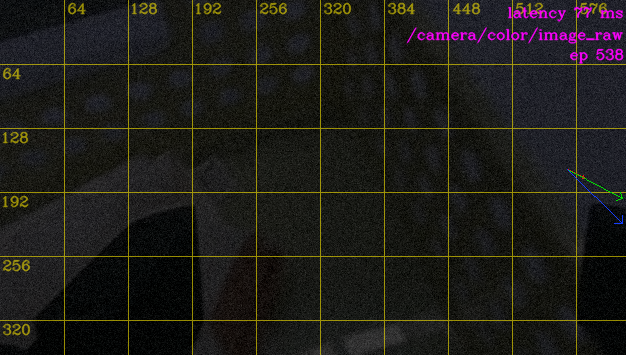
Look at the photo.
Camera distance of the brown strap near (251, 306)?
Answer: 7 inches.
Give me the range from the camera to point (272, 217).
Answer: 9 inches.
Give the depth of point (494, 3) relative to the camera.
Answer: 11 inches.
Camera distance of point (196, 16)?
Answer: 8 inches.
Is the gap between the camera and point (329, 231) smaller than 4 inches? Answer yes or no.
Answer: No.
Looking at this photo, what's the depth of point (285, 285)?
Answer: 8 inches.
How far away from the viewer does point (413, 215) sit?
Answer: 8 inches.
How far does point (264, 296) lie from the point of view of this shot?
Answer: 7 inches.
